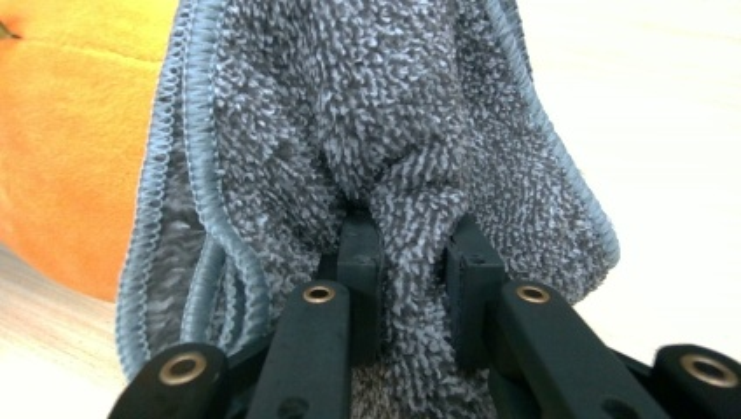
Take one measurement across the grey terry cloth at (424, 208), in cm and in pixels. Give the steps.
True size ≈ 12.1 cm
Edges: (138, 208), (600, 208)
Size in the image = 600 - 138 = 462 px
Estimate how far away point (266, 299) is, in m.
0.088
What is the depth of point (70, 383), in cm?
14.7
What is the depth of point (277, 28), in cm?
8.6
